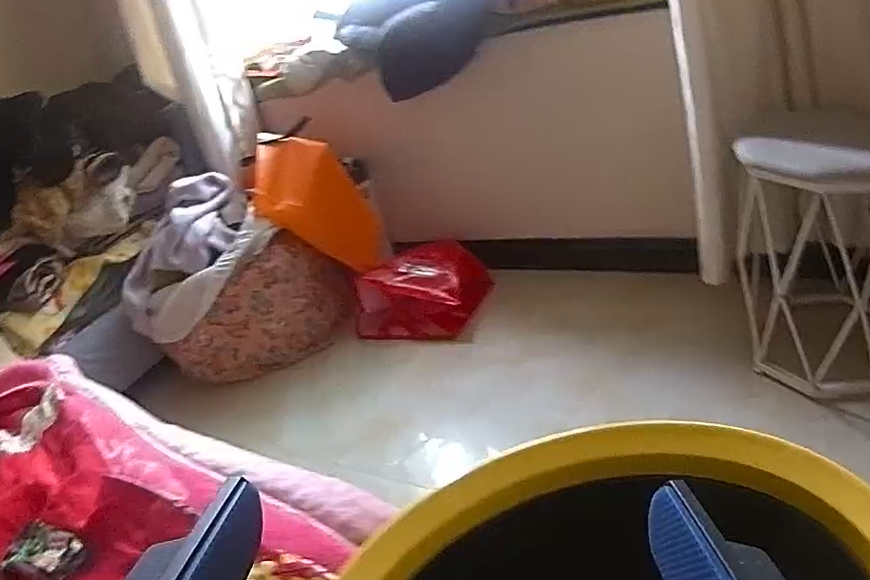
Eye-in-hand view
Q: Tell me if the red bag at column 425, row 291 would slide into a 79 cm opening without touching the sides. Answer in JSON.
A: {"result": true}
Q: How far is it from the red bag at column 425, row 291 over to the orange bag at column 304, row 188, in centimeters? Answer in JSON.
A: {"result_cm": 42}
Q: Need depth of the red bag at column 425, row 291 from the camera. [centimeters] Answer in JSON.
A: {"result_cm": 147}
